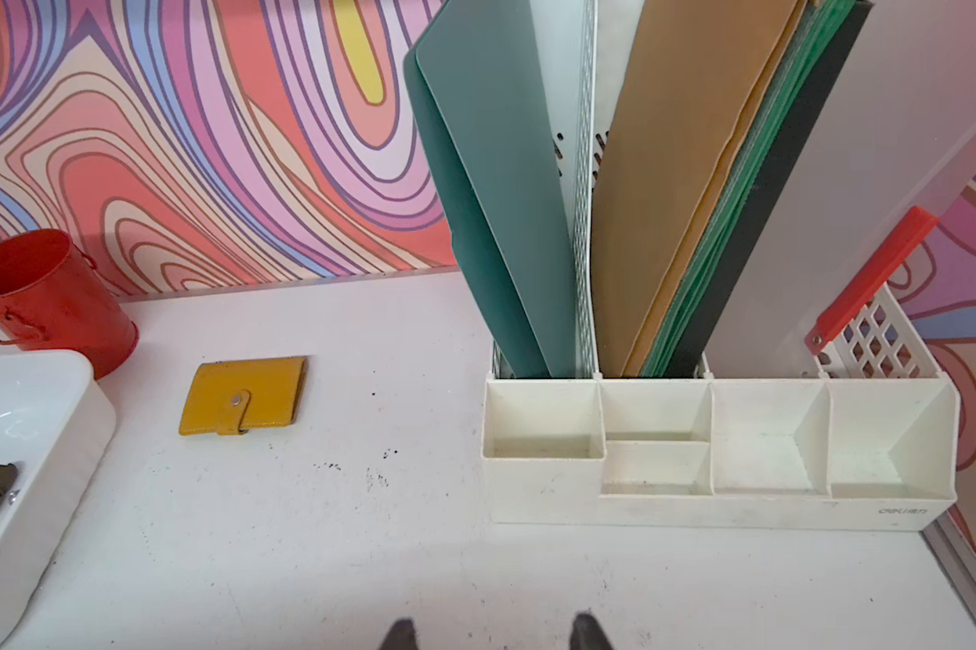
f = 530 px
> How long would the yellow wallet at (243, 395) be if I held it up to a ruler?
10.8 cm.
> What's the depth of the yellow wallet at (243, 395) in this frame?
49.8 cm.
